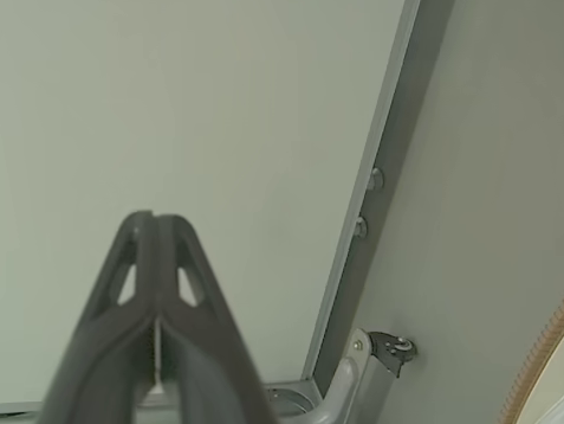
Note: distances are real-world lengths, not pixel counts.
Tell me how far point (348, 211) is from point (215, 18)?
0.374 m

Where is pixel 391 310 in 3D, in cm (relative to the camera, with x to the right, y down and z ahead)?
(17.3, 15.9, 100.0)

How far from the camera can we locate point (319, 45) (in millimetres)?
773

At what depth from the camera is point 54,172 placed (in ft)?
2.429

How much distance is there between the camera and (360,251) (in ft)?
3.574

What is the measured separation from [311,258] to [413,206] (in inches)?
6.73

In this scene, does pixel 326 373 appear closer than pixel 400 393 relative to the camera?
No

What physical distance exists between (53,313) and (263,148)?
41.1 cm

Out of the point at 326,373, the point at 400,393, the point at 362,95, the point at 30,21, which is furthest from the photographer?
the point at 326,373

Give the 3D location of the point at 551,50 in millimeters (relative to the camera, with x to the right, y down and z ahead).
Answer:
(278, -171, 693)

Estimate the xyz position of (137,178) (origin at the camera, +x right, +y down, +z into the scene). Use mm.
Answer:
(-197, -49, 788)

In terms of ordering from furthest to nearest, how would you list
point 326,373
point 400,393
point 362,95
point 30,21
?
point 326,373 > point 400,393 > point 362,95 > point 30,21

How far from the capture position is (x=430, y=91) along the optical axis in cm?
89.3

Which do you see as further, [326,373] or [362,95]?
[326,373]

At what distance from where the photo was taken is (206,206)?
85.0cm

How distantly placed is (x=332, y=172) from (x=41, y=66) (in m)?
0.440

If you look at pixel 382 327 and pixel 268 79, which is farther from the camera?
pixel 382 327

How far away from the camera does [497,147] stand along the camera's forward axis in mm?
774

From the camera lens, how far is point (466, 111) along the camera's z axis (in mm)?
826

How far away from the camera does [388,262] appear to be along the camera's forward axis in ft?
3.315

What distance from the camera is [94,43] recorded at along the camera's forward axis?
26.52 inches

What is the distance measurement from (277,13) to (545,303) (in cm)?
44.8

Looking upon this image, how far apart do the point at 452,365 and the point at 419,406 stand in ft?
0.381
